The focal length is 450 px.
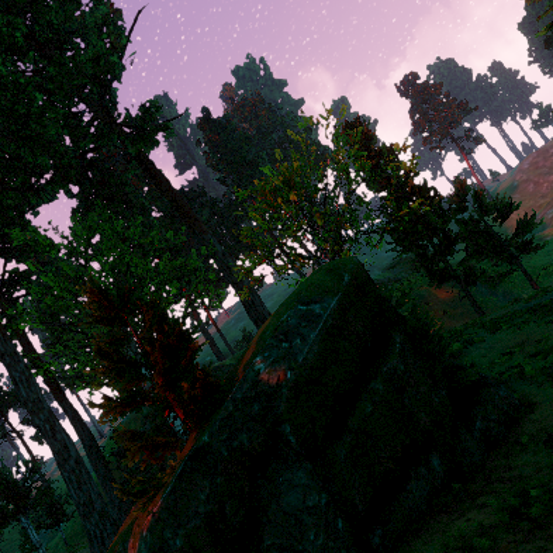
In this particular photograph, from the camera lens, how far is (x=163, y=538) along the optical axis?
613 cm

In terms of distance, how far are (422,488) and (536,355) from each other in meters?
6.37

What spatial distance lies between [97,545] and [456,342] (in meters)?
16.4

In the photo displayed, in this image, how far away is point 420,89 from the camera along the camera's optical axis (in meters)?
74.4

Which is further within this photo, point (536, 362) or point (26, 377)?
point (26, 377)

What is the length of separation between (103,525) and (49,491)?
1592 centimetres

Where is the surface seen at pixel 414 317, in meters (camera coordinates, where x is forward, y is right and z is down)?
(9.67, 2.96, 0.94)

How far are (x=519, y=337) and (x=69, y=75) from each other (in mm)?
26658

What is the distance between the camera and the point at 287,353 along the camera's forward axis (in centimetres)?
711

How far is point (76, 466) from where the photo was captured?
1856cm

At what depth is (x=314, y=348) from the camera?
7043 mm

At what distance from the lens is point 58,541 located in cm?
3784

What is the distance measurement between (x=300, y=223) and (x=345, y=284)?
28.4 ft

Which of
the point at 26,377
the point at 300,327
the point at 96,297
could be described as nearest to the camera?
the point at 300,327

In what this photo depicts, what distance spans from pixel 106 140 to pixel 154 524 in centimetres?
2614

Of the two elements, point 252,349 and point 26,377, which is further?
point 26,377

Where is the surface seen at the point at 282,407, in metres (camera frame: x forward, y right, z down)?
(6.65, 0.08, 2.03)

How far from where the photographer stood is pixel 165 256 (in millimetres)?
24157

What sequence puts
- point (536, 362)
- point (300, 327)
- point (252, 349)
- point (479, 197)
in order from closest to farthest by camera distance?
point (300, 327)
point (252, 349)
point (536, 362)
point (479, 197)

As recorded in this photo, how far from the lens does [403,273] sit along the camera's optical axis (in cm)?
5700

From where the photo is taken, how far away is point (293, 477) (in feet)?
20.4

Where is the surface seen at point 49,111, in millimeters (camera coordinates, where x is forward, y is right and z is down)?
(26940, -12935, -9125)

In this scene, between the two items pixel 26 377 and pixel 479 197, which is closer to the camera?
pixel 26 377
